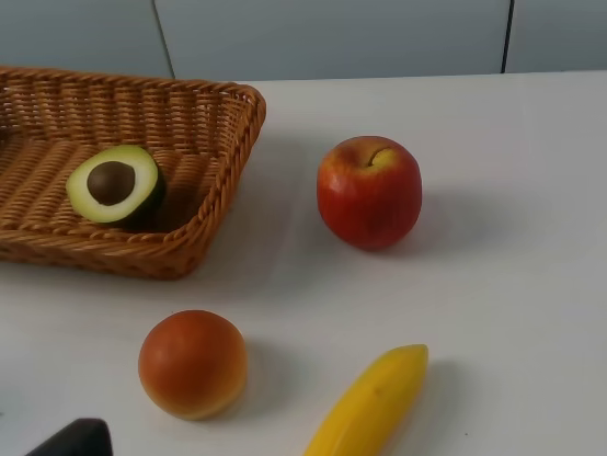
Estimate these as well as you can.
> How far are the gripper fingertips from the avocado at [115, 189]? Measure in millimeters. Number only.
429
